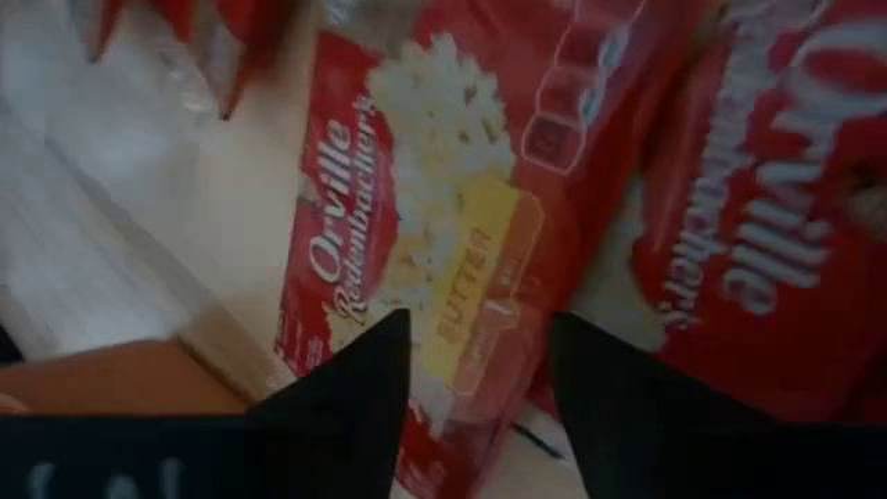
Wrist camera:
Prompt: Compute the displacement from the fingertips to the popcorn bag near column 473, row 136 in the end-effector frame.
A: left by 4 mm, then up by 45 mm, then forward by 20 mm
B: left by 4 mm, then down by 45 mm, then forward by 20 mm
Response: A

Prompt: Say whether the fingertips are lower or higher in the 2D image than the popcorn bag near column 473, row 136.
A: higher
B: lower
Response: B

